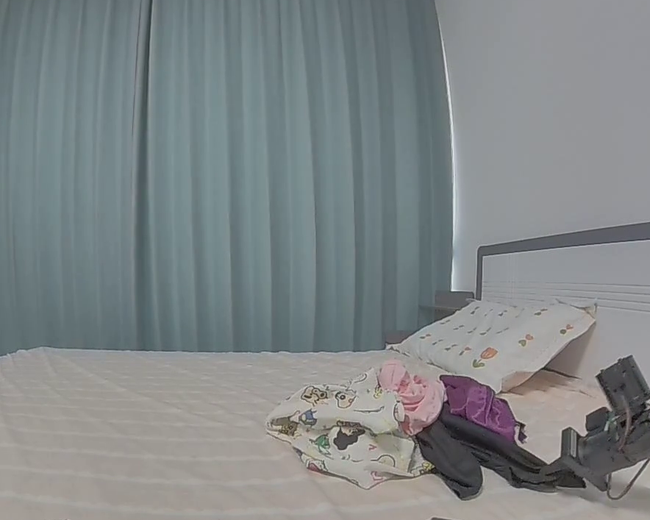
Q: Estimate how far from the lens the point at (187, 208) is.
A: 185.3 cm
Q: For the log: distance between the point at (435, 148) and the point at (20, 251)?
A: 231.6 cm
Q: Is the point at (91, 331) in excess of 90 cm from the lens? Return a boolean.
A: True
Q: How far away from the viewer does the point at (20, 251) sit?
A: 171.0 cm
